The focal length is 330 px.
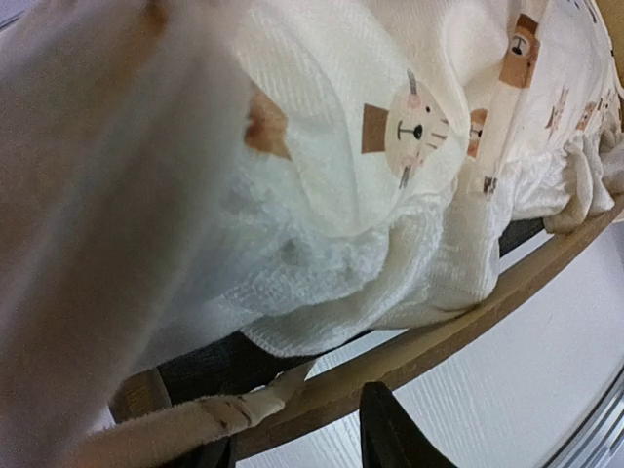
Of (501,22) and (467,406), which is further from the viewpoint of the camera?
(467,406)

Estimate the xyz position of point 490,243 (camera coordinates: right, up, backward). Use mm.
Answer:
(91, -7, -143)

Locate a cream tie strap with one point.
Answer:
(195,419)

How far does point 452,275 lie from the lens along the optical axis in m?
0.148

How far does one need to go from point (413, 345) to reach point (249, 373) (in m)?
0.075

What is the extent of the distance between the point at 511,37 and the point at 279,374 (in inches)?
6.91

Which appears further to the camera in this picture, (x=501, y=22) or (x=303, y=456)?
(x=303, y=456)

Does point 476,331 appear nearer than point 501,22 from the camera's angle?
No

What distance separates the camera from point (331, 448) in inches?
7.96

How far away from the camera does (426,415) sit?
0.218m

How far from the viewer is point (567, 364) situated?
0.249 metres

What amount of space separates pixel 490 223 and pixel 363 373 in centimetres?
9.2

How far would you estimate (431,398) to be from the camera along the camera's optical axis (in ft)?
0.729

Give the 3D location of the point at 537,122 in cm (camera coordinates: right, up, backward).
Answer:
(11.8, 5.4, -13.2)

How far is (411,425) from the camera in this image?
0.067 meters

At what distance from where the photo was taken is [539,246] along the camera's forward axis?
19.7cm

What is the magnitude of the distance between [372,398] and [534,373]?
270 mm

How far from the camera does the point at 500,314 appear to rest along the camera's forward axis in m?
0.142
